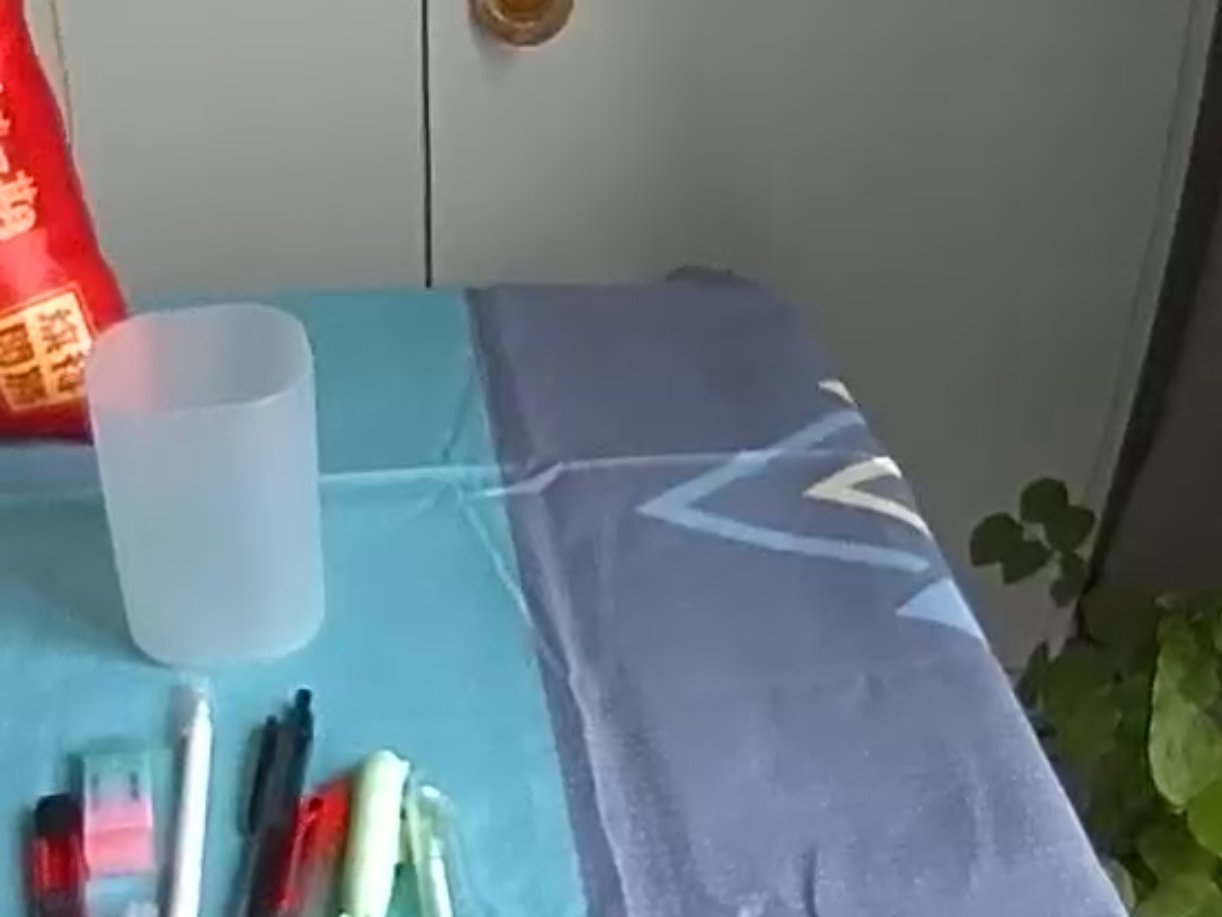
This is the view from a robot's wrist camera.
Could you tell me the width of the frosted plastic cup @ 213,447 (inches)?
2.5 in
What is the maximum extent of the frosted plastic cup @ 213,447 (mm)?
115 mm
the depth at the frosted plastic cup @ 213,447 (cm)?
38.3 cm
